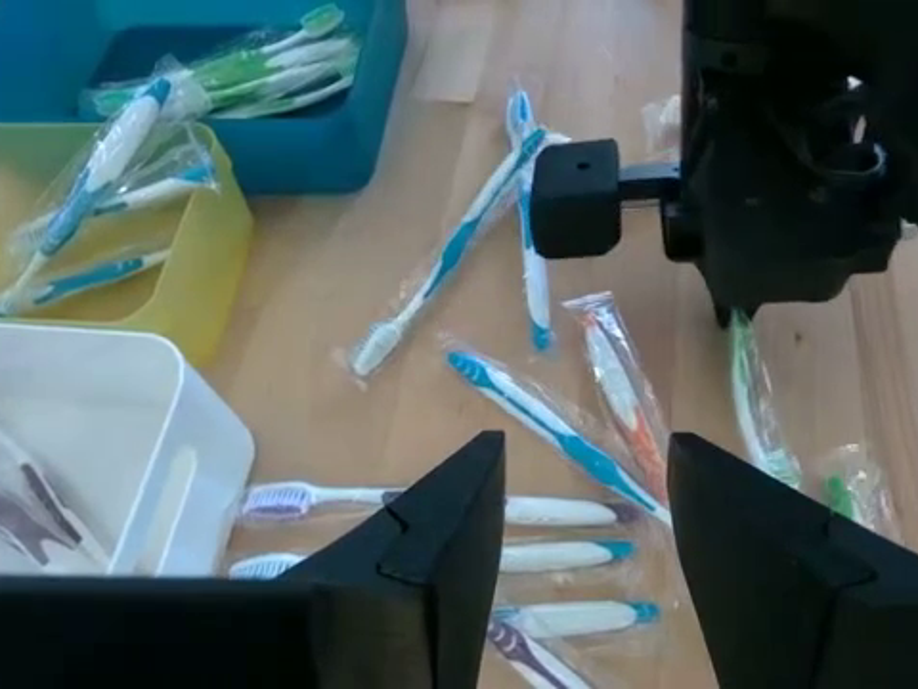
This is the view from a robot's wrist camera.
1. From the wrist camera view, how far is the toothbrush near (x=379, y=343) from the fingertips? (Unit: centimeters)
24.1 centimeters.
2. hmm, the white bin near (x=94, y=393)... left of my hand or right?
Left, judging by the image.
3. How far must the end effector move forward until its tips are level with the white bin? (Unit: centimeters)
18.5 centimeters forward.
